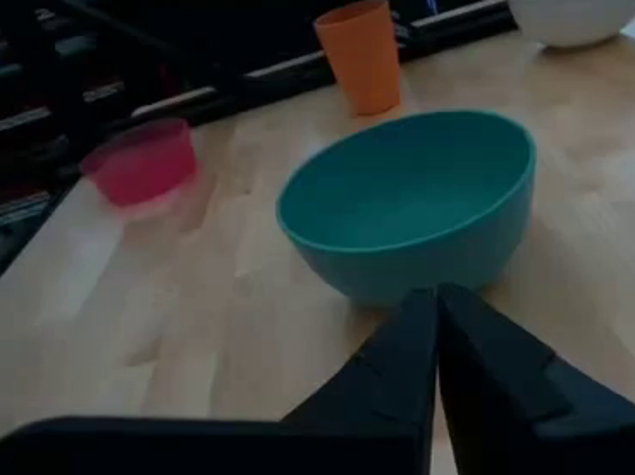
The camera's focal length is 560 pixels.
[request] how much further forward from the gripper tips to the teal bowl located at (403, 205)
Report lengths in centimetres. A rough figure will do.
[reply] About 24 centimetres.
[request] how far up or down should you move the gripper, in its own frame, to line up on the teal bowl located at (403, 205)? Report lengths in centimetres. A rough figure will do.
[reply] Down 7 centimetres.
